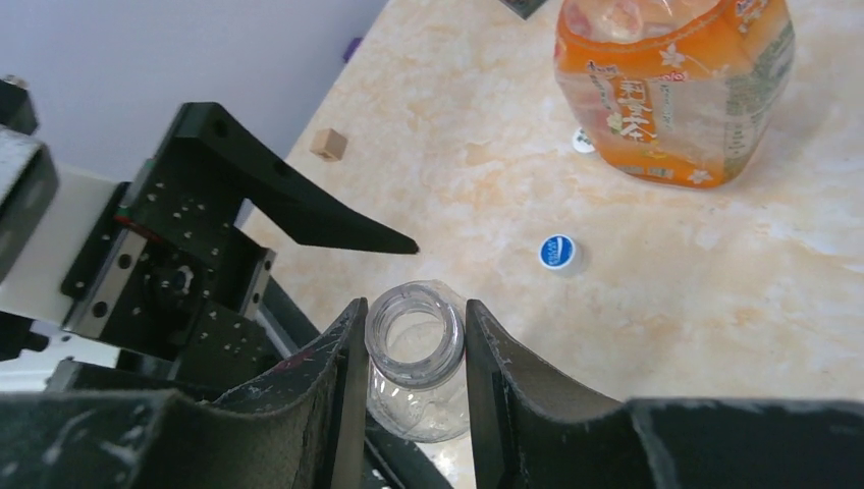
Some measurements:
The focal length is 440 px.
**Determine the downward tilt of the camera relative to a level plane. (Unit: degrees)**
~48 deg

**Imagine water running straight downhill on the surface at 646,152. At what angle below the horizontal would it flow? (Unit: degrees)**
~79 deg

